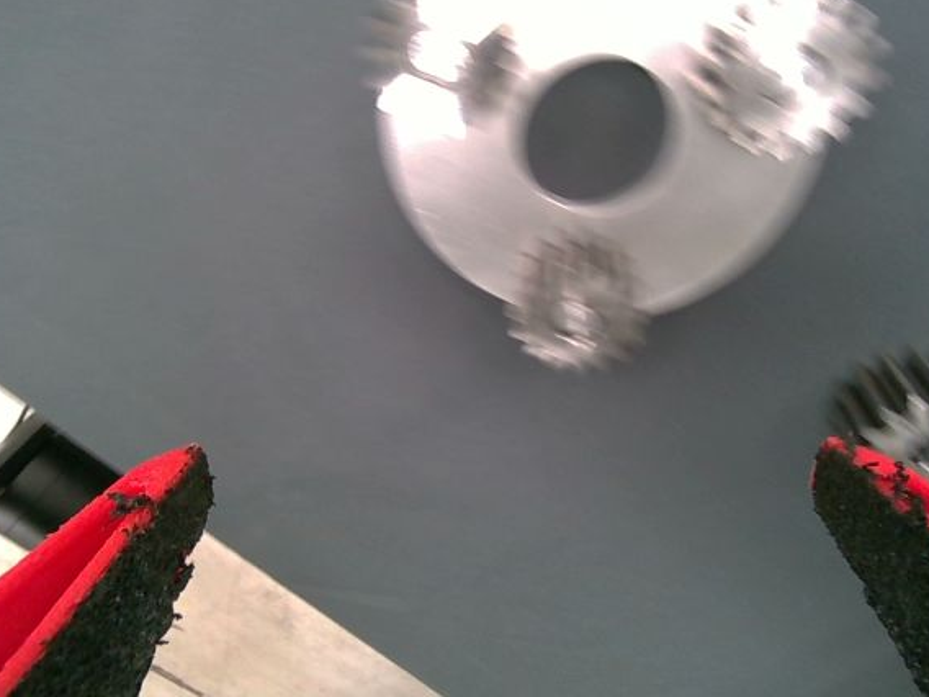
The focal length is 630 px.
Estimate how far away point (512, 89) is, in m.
0.19
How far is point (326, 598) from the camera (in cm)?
36.4
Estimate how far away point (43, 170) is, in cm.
24.7
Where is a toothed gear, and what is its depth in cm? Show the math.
Position in the image: (574, 316)
Opposite edges: (511, 318), (633, 290)
Size in the image = sqrt((633 - 511)^2 + (318 - 290)^2) = 125 px
Physical size: about 4.4 cm
Distance = focal length * physical size / size in the image = 630 * 4.4 / 125 = 22.2 cm
